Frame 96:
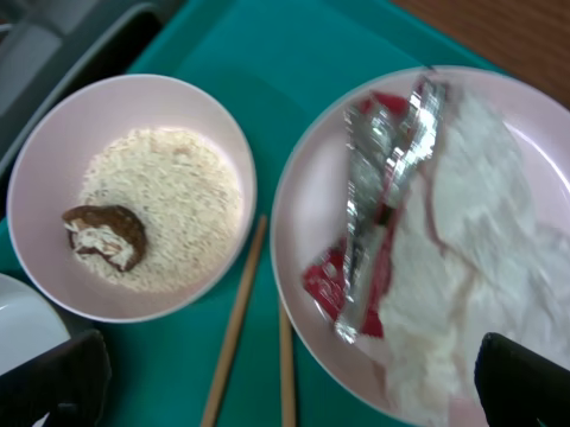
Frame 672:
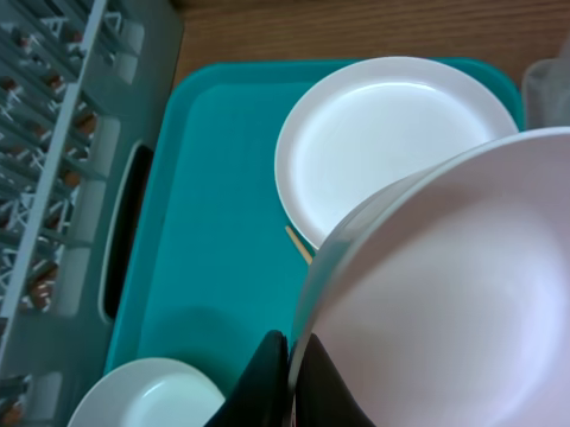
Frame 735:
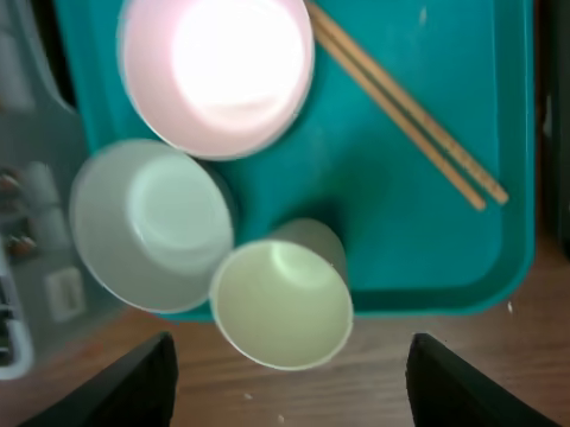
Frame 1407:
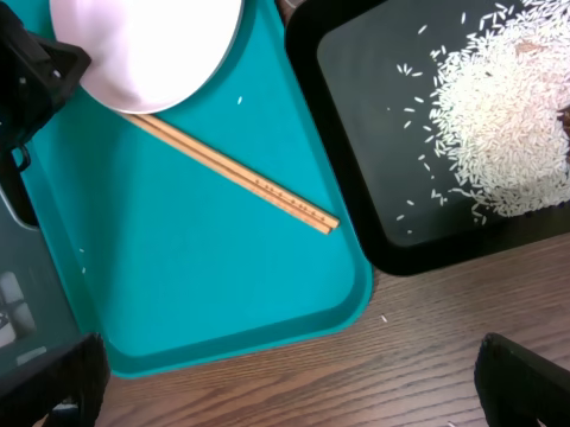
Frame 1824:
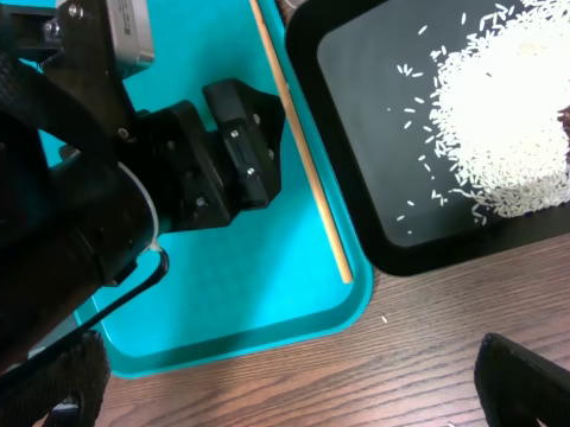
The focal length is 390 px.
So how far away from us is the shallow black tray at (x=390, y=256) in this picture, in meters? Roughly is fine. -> roughly 0.28 m
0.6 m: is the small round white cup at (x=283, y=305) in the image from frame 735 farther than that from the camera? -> no
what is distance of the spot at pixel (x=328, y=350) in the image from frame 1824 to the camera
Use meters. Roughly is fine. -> roughly 0.32 m
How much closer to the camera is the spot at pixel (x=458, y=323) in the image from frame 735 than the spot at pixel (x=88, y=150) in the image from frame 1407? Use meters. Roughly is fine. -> 0.09 m
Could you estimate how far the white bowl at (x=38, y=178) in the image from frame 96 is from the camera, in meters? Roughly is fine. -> roughly 0.19 m
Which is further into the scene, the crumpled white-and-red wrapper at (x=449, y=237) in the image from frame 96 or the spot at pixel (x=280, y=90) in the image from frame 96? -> the spot at pixel (x=280, y=90) in the image from frame 96
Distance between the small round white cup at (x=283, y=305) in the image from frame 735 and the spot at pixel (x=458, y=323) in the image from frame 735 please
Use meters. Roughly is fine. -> roughly 0.13 m
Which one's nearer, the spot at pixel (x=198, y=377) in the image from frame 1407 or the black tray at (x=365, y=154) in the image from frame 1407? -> the black tray at (x=365, y=154) in the image from frame 1407
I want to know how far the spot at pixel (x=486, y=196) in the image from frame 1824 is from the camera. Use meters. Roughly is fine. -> roughly 0.25 m
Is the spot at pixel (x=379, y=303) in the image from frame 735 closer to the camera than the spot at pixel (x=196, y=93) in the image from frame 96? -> no
